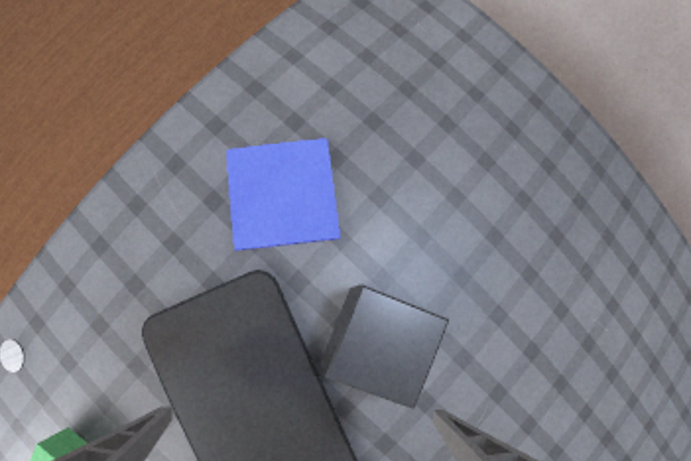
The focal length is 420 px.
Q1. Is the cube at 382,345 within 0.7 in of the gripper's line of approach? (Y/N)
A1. N.

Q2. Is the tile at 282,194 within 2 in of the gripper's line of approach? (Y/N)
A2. N.

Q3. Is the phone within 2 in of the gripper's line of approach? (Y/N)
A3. Y.

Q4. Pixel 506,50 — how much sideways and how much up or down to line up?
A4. 5.2 in right / 7.4 in up.

